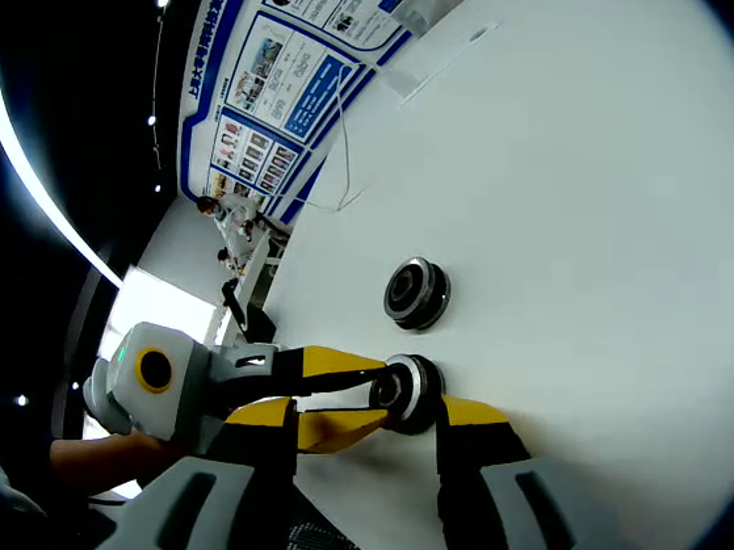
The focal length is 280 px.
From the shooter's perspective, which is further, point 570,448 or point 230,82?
point 230,82

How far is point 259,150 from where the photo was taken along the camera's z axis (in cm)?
284.9

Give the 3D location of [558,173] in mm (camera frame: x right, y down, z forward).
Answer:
(105, -55, 118)

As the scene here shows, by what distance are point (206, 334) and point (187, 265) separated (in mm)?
1118

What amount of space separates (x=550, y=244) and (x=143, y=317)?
4629 millimetres

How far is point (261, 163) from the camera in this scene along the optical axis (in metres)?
3.03

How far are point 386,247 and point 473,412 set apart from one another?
18.9 cm

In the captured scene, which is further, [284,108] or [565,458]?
[284,108]

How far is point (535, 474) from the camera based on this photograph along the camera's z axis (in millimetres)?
50

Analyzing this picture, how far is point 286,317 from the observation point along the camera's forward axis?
0.46m

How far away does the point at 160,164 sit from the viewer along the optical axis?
9.608ft

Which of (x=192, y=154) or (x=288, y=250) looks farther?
(x=192, y=154)

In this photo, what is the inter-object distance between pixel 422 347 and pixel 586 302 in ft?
0.32

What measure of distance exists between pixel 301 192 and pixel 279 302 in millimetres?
3130

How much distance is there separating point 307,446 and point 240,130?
3.30 meters

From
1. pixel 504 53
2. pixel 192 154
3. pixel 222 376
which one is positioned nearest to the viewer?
pixel 222 376

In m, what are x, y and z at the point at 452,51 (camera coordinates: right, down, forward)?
(0.154, -0.400, 0.362)

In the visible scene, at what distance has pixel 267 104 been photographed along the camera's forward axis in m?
2.27

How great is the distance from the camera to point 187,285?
3.66 m

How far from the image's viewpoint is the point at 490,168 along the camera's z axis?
0.567ft

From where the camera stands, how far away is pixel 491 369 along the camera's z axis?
114mm

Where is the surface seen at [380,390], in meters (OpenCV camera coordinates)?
(0.007, 0.062, 0.140)

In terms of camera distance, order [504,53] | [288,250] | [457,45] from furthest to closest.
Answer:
[288,250]
[457,45]
[504,53]
